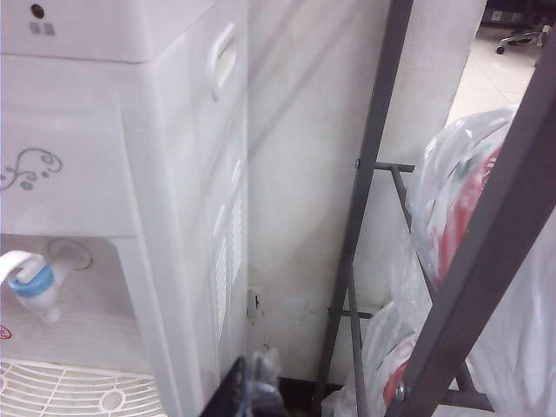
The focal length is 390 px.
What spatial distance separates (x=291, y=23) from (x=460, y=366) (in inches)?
14.70

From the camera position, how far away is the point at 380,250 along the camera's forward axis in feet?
1.961

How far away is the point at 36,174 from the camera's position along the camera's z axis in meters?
0.209

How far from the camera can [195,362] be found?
331 millimetres

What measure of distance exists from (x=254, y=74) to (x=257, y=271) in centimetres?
32.6

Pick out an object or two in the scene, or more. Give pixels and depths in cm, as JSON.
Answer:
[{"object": "dark metal rack", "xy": [360, 200], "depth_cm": 52.7}]

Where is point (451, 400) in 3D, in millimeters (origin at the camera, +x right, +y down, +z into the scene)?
(101, 116, 237)

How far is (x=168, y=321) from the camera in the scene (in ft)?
0.938

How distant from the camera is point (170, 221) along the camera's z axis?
9.14 inches

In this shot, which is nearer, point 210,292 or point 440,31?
point 210,292

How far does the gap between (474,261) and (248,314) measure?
0.588 m

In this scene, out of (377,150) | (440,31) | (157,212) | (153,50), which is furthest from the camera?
(377,150)

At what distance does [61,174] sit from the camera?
208 millimetres

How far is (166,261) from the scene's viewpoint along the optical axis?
0.250 m

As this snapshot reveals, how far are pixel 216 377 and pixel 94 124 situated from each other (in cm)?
34.1

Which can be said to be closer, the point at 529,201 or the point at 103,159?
the point at 529,201

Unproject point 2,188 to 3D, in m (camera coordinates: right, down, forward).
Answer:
(-0.152, -0.010, 0.214)

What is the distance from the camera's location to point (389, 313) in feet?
1.819
